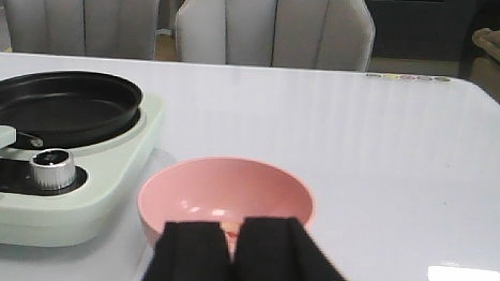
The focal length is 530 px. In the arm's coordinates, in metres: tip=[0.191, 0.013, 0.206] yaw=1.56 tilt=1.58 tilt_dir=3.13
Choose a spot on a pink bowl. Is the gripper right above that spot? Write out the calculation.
Pink bowl: pixel (226, 191)
Where the gripper would land: (233, 260)
Gap right in the picture ≈ 0.000 m
Gap up in the picture ≈ 0.292 m
Picture right, in the arm's axes = (cos(yaw), sin(yaw)) = (cos(1.56), sin(1.56)) = (0.011, 1.000)
Picture up, in the arm's axes = (-sin(yaw), cos(yaw)) = (-1.000, 0.011)
Move = gap right × picture right + gap up × picture up = 0.000 × (0.011, 1.000) + 0.292 × (-1.000, 0.011) = (-0.292, 0.003) m
Goal = tip + move = (0.191, 0.013) + (-0.292, 0.003) = (-0.101, 0.016) m
Distance to move = √((-0.292)² + 0.003²) = 0.292 m
Lined up (within 0.02 m)? 0.292 ≥ 0.02, so no
